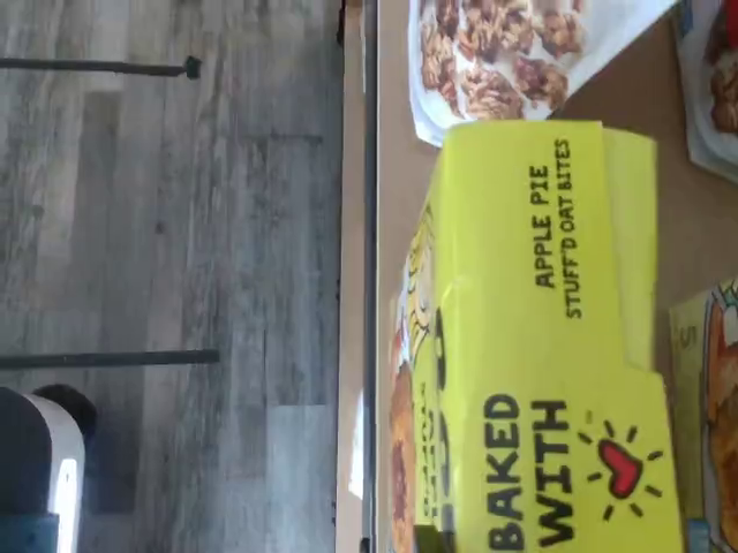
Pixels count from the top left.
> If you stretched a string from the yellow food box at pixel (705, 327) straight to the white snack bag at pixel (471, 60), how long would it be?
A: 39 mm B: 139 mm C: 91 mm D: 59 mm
B
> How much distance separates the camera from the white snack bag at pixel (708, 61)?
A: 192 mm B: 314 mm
B
